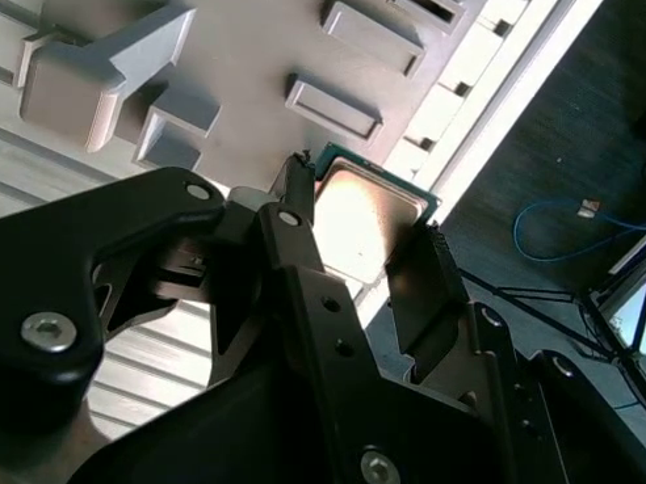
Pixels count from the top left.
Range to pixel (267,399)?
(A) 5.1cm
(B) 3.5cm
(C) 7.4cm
C
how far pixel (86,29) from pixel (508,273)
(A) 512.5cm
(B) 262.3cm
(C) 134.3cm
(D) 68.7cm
C
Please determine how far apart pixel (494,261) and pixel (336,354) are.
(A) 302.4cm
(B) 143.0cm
B
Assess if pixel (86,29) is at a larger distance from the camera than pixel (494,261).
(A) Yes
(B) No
B
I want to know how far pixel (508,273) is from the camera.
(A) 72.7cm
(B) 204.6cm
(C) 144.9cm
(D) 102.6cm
C
